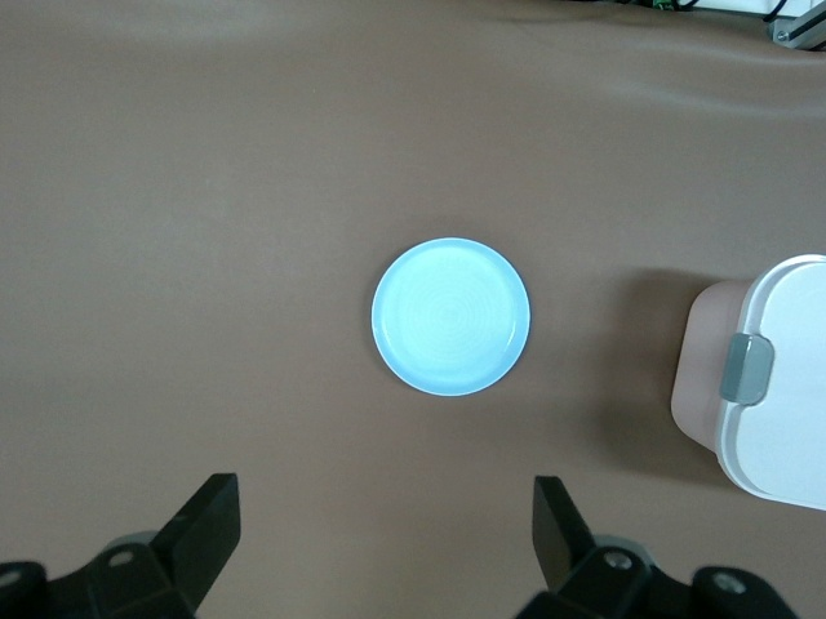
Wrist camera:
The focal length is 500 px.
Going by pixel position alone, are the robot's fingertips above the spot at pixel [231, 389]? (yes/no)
No.

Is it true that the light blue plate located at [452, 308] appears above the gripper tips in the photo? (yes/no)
Yes.

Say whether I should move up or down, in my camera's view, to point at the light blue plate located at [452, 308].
Up, in the image.

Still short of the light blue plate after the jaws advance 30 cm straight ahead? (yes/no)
Yes

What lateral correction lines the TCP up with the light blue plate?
About 5.2 cm right.

